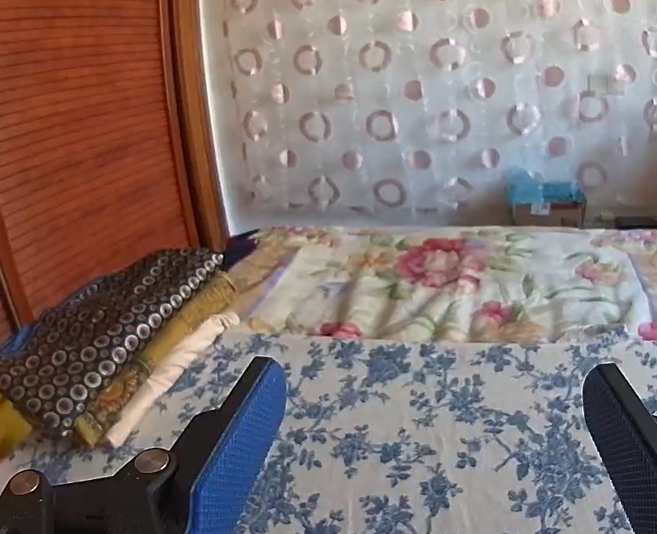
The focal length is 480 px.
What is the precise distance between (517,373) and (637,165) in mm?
1820

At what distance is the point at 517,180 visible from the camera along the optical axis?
1.953 meters

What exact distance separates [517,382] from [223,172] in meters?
2.287

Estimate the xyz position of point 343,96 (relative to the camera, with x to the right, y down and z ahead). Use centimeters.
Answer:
(5.0, -77.8, 211.5)

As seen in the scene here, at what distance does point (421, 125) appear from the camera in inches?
80.61

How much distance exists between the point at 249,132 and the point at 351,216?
674 mm

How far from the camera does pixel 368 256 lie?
1394mm

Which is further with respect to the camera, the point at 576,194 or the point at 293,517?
the point at 576,194

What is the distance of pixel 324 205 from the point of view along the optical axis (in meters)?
2.361

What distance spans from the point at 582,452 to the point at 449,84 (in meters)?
1.894

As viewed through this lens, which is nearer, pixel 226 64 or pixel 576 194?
pixel 576 194

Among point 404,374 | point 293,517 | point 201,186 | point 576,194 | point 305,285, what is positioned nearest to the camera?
point 293,517

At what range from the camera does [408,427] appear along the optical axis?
1.338 ft

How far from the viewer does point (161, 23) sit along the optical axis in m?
1.251

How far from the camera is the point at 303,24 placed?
2.042 metres

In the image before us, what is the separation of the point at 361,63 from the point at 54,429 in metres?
1.989

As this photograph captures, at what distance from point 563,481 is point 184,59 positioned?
58.20 inches

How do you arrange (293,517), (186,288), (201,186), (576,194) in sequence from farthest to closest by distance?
(576,194) → (201,186) → (186,288) → (293,517)

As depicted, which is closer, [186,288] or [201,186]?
[186,288]

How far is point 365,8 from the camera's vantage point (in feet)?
6.288

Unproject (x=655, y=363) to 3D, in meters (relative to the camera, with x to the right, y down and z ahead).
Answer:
(0.314, 0.102, 0.386)

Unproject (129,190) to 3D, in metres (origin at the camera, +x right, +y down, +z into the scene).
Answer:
(-0.554, -0.197, 1.232)

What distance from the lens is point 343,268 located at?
1348 millimetres
